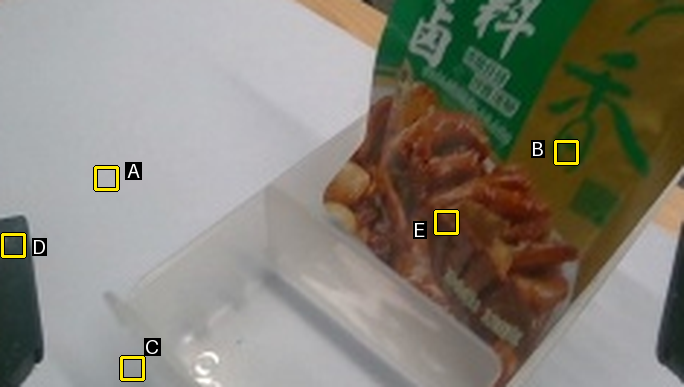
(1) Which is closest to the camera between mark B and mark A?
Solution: That's mark B.
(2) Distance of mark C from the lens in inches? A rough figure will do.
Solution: It's about 12 inches away.
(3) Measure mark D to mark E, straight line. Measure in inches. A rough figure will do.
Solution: roughly 9 inches
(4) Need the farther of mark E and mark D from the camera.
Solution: mark E
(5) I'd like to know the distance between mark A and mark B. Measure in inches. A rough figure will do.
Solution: Roughly 10 inches in a straight line.
